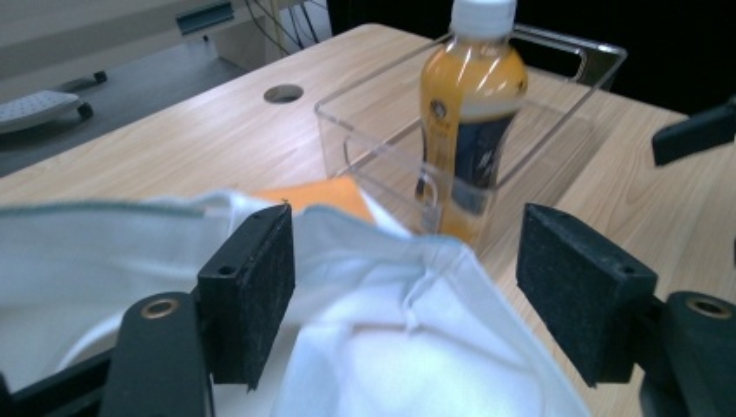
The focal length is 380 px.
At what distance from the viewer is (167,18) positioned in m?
1.263

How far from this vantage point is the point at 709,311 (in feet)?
0.201

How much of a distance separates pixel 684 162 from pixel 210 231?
411 mm

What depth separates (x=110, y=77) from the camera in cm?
186.5

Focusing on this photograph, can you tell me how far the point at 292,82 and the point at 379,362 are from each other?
0.389m

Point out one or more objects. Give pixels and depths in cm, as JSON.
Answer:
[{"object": "bottle", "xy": [473, 112], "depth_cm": 20.6}, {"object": "bag", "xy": [374, 346], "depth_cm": 21.3}]

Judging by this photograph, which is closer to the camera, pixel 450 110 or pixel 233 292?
pixel 233 292

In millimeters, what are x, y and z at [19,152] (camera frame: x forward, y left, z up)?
(1426, 1327, 213)

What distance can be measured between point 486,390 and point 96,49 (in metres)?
1.452

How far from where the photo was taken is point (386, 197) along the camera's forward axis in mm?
328

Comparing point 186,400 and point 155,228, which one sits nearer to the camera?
point 186,400

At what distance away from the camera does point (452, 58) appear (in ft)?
0.669

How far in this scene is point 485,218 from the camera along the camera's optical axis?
24.2cm

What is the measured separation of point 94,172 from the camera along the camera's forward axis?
36.8 cm

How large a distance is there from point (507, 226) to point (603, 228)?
0.244 feet

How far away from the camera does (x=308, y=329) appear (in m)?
0.198

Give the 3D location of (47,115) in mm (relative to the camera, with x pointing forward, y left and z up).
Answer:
(1465, 1256, 363)

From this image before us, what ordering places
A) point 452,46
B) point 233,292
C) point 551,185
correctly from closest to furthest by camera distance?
point 233,292
point 452,46
point 551,185
